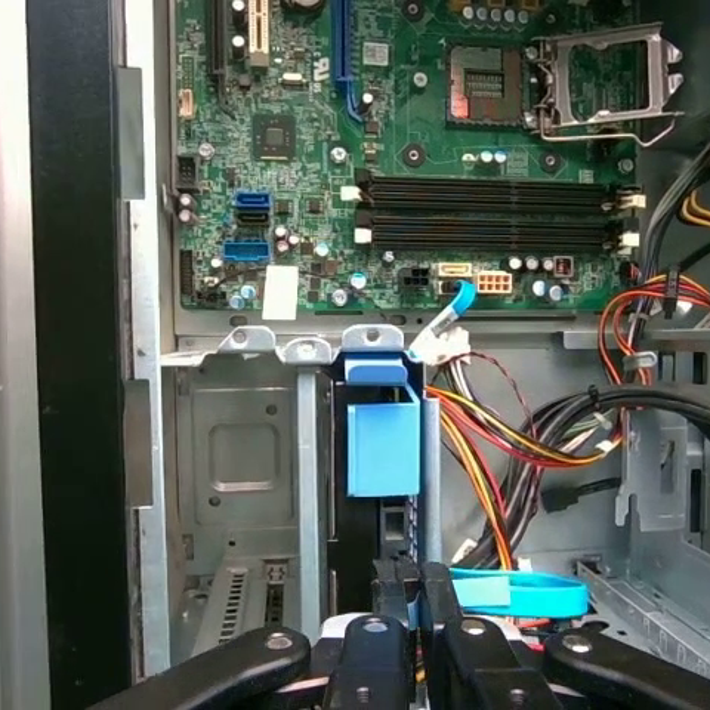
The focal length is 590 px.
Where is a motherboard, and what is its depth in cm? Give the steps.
Position in the image: (366, 163)
Edges: (176, 159), (635, 159)
Size in pixels = 635 - 176 = 459 px
True size ~ 24.4 cm
Depth = focal length * true size / size in pixels = 590 * 24.4 / 459 = 31.4 cm
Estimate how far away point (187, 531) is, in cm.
31.2
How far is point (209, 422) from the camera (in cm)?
31.2
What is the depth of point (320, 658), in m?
0.11
